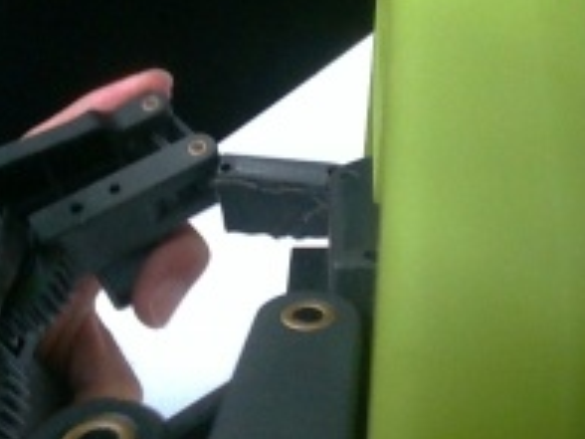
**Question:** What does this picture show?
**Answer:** It shows a dark gripper mechanism with a hand behind part of it, next to a smooth yellow-green surface.

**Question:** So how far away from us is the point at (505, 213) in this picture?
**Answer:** 49 mm

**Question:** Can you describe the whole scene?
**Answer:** Dark grey jointed gripper parts with brass-coloured rings at their pivots reach in from the left and bottom, and someone's fingers are visible behind the upper part. A plain yellow-green surface fills the right side. Behind everything are a bright white area and a black area.

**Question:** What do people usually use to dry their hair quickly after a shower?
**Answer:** A hair dryer.

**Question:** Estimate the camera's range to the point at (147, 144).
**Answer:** 184 mm

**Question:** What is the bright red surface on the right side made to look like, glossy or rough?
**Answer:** It's yellow-green, not red, and looks smooth.

